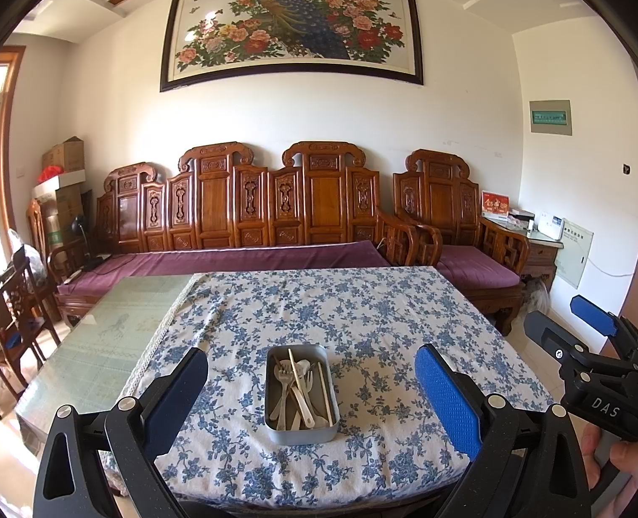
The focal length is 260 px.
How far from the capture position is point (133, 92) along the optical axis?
124.8cm

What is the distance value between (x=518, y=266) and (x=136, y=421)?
1.772 metres

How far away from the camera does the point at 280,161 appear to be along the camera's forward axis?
62.37 inches

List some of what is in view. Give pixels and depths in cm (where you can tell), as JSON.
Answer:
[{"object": "utensils", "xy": [299, 389], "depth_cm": 43.9}, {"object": "carved wooden bench", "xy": [245, 225], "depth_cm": 158.8}, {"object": "floral tablecloth", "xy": [355, 318], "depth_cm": 71.1}, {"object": "grey metal tin", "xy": [301, 434], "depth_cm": 33.7}, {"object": "glass tabletop", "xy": [115, 330]}]

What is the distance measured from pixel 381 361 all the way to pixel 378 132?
150.0 cm

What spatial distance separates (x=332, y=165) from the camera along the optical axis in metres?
1.569

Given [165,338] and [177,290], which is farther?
[177,290]

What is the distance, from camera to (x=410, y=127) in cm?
154.8

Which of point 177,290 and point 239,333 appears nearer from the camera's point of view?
point 239,333

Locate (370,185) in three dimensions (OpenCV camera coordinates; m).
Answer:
(0.335, -0.475, 1.608)

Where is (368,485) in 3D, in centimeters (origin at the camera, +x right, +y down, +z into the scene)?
(7.9, 34.5, 27.7)

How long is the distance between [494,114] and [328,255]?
1814mm

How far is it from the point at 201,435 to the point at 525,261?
1735mm

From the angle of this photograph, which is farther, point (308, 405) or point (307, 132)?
point (307, 132)

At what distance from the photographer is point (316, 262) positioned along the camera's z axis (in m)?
1.368

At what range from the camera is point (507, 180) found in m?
1.684

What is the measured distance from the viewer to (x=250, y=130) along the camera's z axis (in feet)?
4.897

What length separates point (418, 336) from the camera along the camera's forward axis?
2.070 ft
